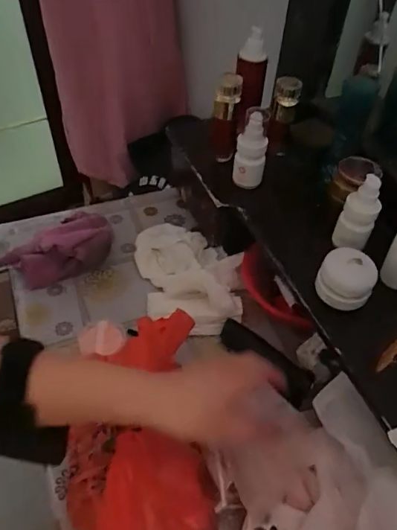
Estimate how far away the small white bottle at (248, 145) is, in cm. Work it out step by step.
Edge pixels: (257, 110), (245, 189)
True size ≈ 10.9 cm
Size in the image = √((257 - 245)² + (189 - 110)²) = 80 px
Focal length ≈ 450 px
Depth = focal length · true size / size in the image = 450 · 10.9 / 80 = 61.3 cm
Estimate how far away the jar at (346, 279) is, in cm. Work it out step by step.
Edge pixels: (346, 247), (346, 311)
True size ≈ 7.1 cm
Size in the image = 311 - 247 = 64 px
Depth = focal length · true size / size in the image = 450 · 7.1 / 64 = 49.9 cm
